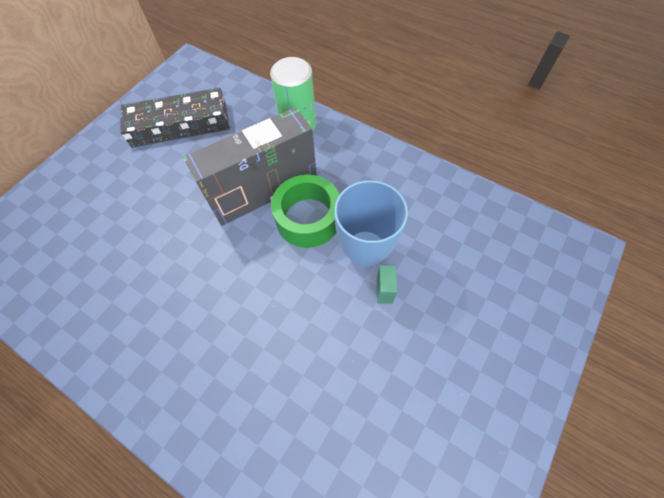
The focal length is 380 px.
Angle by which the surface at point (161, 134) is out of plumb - 0 deg
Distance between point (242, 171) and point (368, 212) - 19.3 cm
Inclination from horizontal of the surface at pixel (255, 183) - 90 deg
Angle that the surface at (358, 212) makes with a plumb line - 9 deg
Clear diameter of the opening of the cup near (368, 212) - 8.9 cm
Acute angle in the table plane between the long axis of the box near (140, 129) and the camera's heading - 79 deg
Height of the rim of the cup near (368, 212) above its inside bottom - 11.0 cm
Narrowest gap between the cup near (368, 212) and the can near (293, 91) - 20.5 cm
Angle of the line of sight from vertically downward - 26 deg
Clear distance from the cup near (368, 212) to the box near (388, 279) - 0.8 cm
